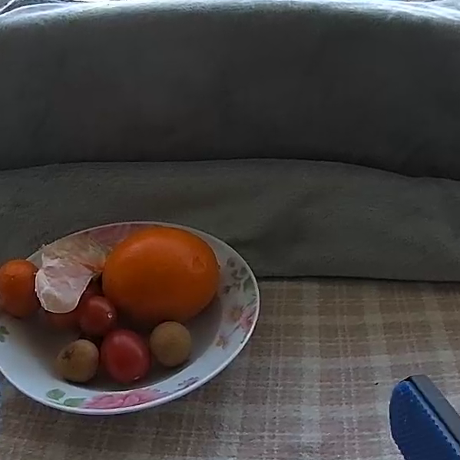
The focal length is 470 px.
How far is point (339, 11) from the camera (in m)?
0.30
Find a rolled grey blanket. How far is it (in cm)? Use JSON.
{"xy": [343, 226], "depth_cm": 33.8}
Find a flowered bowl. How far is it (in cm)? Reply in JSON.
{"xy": [236, 329], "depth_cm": 28.0}
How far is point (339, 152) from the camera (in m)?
0.35
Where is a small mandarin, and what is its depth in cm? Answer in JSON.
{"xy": [17, 287], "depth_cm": 28.7}
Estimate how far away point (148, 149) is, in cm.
37.2
